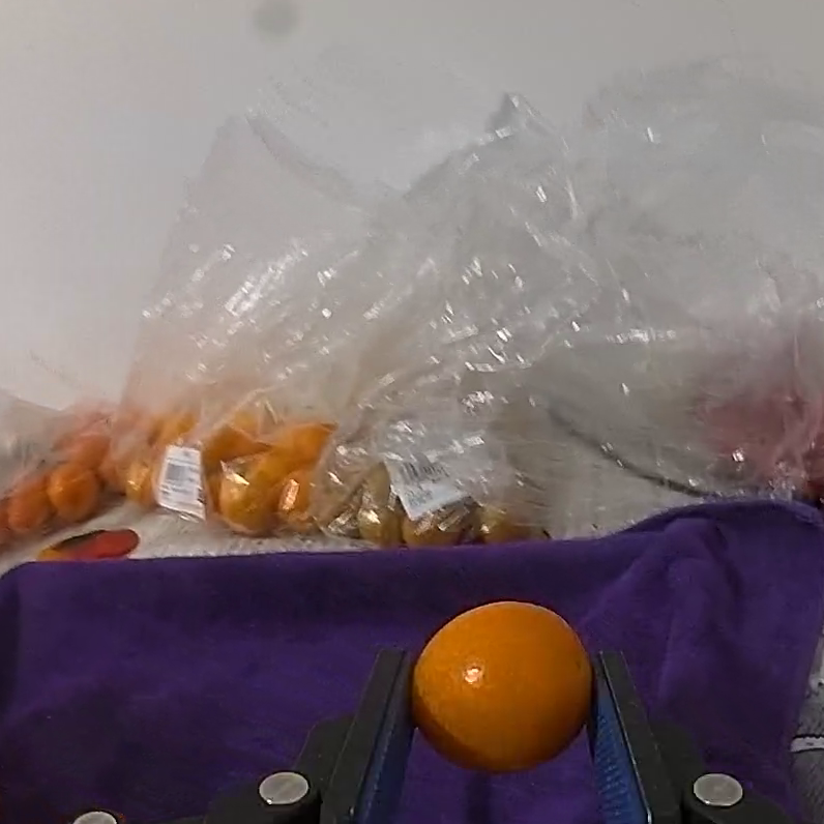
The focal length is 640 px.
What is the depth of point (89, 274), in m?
0.376
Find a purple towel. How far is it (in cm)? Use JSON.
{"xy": [140, 688], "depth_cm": 23.4}
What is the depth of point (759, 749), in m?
0.153
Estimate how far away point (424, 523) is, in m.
0.281
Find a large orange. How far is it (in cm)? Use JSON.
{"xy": [502, 683], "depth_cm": 10.3}
